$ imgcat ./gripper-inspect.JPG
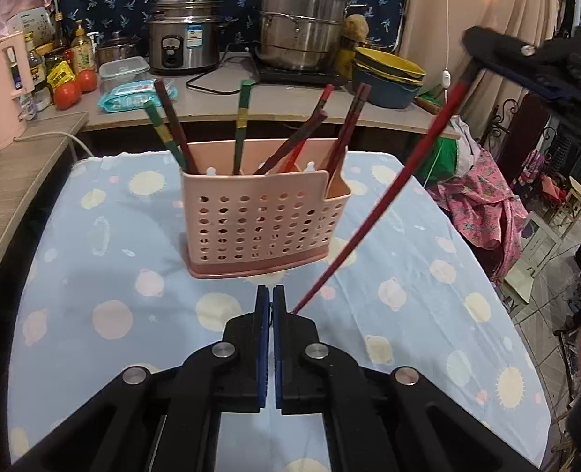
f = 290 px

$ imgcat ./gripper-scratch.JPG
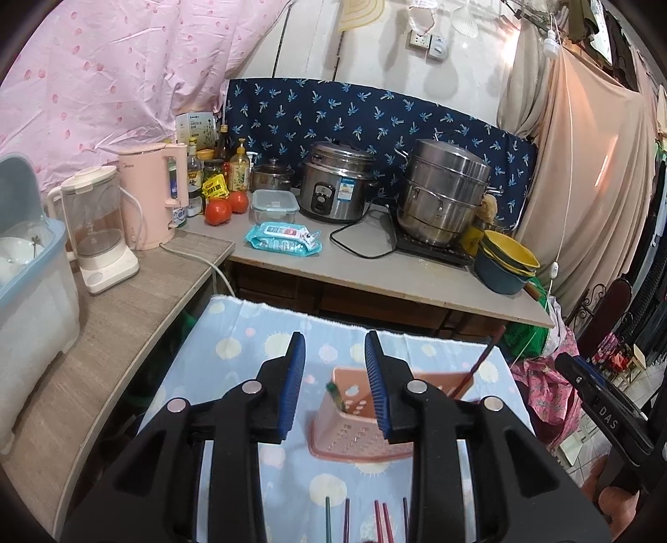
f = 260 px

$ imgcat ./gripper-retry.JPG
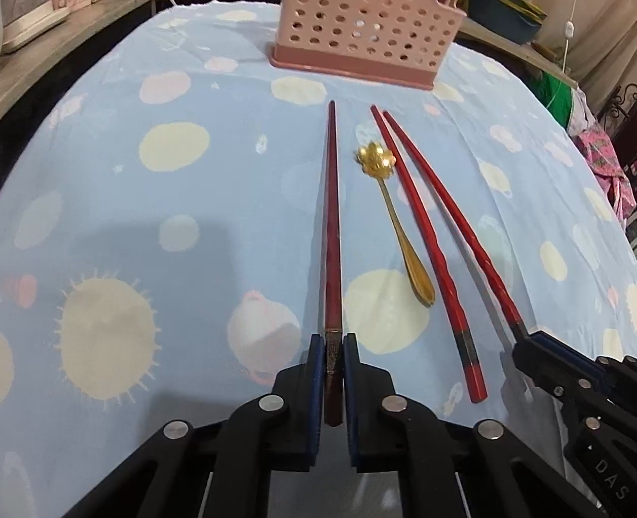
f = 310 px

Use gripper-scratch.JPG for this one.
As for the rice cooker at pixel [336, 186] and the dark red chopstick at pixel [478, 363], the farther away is the rice cooker.
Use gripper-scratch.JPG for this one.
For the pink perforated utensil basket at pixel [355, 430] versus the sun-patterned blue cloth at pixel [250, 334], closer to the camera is the pink perforated utensil basket.
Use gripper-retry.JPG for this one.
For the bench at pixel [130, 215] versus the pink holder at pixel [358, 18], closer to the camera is the bench.
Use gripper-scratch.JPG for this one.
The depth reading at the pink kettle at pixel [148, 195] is 17.7 inches.
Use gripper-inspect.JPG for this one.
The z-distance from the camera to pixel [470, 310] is 14.0 inches.
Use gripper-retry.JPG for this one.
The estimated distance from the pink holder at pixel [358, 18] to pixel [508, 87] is 12.7 inches.
